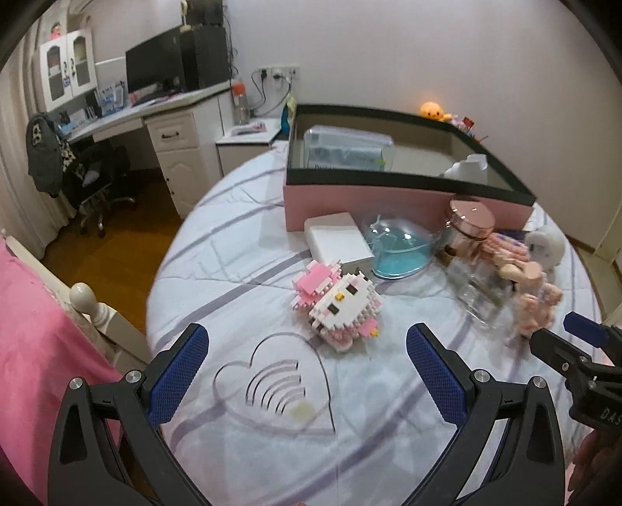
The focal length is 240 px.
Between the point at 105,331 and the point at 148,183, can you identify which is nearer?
the point at 105,331

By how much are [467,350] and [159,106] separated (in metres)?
1.275

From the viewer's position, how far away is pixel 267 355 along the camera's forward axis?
0.130m

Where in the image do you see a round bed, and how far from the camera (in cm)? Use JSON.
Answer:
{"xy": [240, 248], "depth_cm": 18.7}

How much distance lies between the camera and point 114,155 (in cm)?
119.3

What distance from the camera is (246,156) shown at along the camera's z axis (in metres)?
1.123

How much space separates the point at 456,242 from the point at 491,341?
0.085 m

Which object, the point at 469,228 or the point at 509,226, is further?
the point at 509,226

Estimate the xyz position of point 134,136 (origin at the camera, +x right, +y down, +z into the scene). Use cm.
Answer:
(-145.8, -102.0, 147.2)

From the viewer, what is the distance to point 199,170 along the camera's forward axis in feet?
3.488

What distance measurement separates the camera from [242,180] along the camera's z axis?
0.263 m

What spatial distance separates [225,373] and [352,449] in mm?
83

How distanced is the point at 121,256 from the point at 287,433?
59.21 inches

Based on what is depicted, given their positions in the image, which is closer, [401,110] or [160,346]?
[160,346]

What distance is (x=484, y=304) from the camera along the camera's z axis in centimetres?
14.9

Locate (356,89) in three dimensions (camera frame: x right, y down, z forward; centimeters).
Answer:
(28.4, -92.8, 108.2)

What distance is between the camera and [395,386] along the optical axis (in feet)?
0.379

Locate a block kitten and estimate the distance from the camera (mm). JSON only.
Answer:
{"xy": [338, 307], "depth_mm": 128}

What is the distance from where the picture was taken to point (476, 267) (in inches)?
6.27
